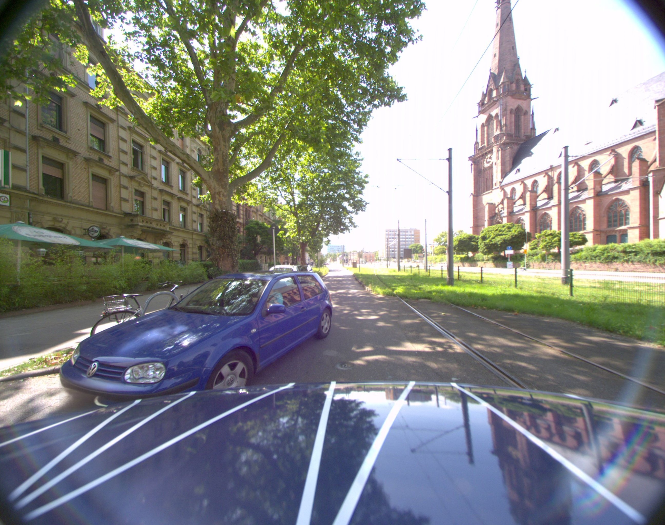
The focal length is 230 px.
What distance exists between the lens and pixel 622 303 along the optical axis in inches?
308

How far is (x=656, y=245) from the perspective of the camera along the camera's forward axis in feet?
71.9

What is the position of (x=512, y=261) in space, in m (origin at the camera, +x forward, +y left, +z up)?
(39.56, -30.32, 0.59)

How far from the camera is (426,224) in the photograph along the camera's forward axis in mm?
31965

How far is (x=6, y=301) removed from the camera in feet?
22.2

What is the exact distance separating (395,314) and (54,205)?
18.6 meters

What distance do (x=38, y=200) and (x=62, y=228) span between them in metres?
1.88

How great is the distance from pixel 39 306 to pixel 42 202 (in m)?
8.71

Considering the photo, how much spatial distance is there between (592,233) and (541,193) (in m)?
14.7

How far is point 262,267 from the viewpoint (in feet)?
95.4

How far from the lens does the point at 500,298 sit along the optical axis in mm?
9197

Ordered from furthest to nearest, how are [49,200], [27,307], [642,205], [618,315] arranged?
1. [642,205]
2. [49,200]
3. [27,307]
4. [618,315]

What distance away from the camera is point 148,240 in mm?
19196

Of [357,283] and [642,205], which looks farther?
[642,205]

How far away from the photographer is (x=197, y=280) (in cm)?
1610

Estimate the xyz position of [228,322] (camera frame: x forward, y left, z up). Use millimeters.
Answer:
(3033, 1361, -744)

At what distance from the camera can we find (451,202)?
12441 mm

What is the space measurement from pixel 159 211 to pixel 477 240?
56684 mm

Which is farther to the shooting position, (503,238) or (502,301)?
(503,238)

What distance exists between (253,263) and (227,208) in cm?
1946

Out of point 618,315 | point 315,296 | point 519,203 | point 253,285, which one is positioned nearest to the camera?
point 253,285

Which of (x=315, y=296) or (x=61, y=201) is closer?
(x=315, y=296)

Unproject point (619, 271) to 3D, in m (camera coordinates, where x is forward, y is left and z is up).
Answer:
(24.75, -30.34, -0.71)
